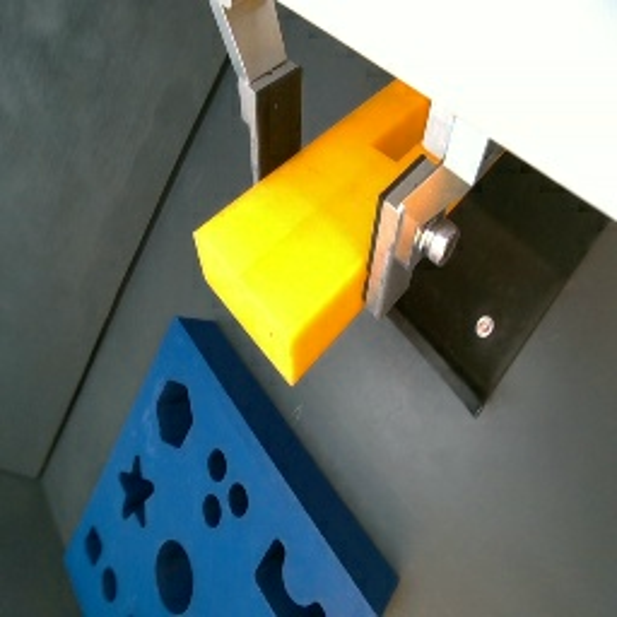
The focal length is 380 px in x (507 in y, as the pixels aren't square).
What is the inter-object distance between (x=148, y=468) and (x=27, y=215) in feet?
0.776

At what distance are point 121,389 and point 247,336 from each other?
177 mm

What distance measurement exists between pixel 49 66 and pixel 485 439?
0.435 meters

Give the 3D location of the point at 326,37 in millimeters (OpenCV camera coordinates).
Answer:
(22, -179, 327)

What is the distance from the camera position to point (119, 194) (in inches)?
15.41

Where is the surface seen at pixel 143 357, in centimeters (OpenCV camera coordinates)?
(-17.1, 3.8, 40.8)

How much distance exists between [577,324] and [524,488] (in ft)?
0.272

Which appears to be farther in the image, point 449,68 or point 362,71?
point 362,71

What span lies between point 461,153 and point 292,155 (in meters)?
0.086

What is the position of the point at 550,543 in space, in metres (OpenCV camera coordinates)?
(0.152, 0.106, 0.227)

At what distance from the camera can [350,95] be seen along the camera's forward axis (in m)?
0.312

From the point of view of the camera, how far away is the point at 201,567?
0.948 ft

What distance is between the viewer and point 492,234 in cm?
24.8

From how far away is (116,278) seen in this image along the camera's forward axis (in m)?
0.418

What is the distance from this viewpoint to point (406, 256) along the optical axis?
0.385 feet

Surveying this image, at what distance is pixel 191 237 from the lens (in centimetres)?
38.6

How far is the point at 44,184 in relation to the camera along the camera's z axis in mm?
375

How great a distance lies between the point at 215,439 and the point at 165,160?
0.228 m

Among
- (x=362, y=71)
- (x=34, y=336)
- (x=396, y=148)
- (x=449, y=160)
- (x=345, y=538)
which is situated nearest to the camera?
(x=449, y=160)

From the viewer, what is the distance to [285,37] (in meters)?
0.348

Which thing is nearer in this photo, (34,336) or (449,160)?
(449,160)

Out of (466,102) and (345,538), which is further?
(345,538)

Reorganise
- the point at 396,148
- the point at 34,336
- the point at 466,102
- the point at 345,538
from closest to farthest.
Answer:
the point at 466,102 < the point at 396,148 < the point at 345,538 < the point at 34,336
